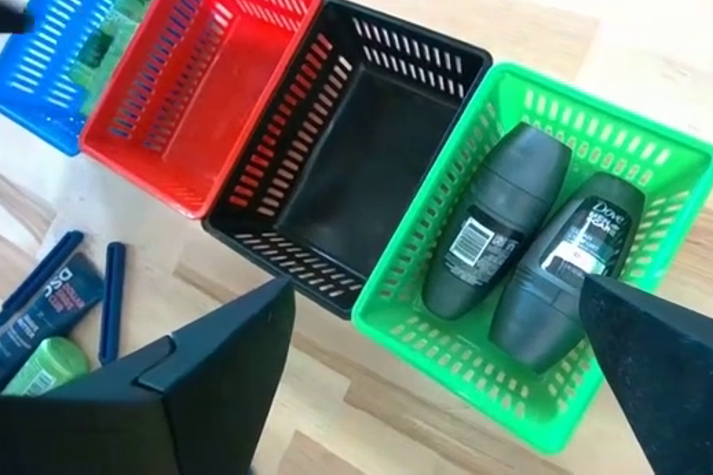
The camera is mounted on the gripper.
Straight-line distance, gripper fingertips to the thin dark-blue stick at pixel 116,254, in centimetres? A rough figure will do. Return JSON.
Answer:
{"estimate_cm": 32}
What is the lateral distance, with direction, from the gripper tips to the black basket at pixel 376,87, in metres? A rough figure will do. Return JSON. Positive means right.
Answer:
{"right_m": -0.03}
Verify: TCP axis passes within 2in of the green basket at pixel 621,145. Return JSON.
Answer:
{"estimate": false}
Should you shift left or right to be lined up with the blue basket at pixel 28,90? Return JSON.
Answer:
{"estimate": "left"}
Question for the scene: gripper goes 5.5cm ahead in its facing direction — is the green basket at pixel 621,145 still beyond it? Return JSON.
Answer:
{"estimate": true}
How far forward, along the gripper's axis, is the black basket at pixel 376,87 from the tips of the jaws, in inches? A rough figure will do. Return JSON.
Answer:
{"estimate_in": 8}
